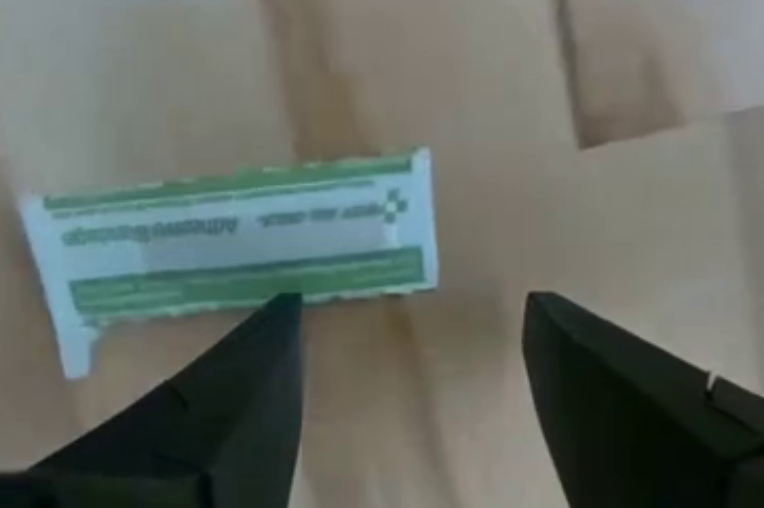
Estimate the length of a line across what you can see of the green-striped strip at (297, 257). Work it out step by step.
Real size: about 6.1 cm
Endpoints: (44, 287), (435, 241)
Apparent size = sqrt((435 - 44)^2 + (287 - 241)^2) = 394 px
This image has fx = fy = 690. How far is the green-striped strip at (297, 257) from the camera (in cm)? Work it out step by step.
Depth = focal length * real size / apparent size = 690 * 6.1 / 394 = 10.7 cm
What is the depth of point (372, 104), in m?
0.11
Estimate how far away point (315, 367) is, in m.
0.11
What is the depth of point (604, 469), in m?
0.08
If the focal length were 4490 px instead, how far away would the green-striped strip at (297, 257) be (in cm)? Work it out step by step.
Depth = focal length * real size / apparent size = 4490 * 6.1 / 394 = 69.5 cm
